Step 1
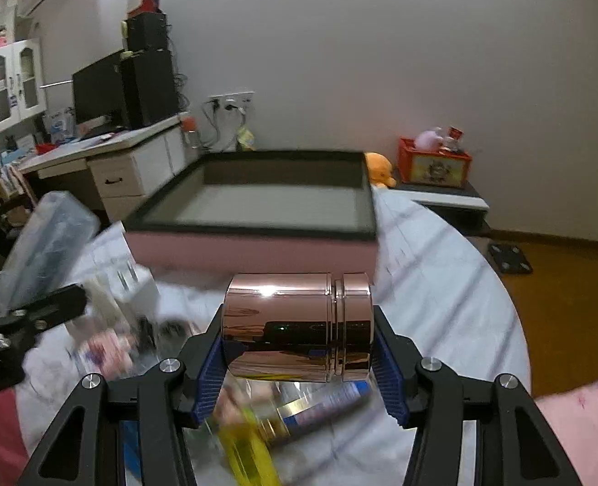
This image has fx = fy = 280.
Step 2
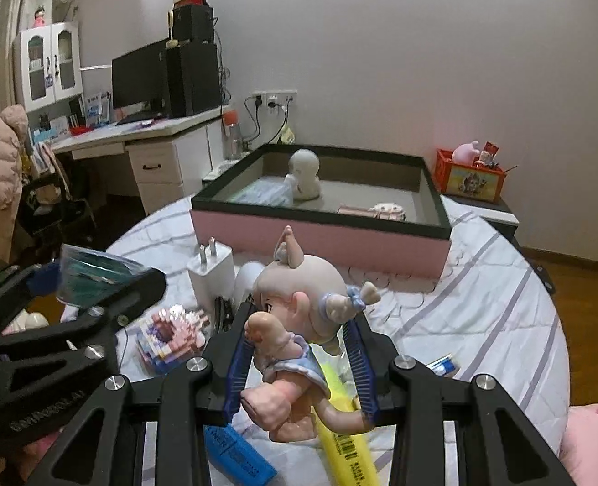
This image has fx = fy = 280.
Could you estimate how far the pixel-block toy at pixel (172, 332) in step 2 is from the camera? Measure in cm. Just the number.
19
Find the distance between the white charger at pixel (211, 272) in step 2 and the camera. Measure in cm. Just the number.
22
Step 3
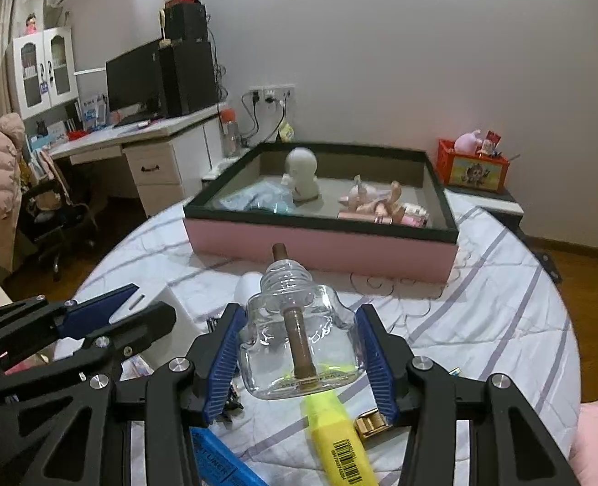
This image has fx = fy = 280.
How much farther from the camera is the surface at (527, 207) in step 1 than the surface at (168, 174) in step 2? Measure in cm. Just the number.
22
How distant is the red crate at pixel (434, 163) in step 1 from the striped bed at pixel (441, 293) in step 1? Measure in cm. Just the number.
106
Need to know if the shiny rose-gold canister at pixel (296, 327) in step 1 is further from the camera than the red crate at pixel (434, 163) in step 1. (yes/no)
No
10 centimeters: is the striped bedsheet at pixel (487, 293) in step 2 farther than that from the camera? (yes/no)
Yes
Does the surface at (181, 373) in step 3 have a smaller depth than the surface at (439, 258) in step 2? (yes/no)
Yes
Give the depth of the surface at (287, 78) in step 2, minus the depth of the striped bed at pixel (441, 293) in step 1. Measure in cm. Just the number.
101
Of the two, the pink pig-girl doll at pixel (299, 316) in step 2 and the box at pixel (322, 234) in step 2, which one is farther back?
box
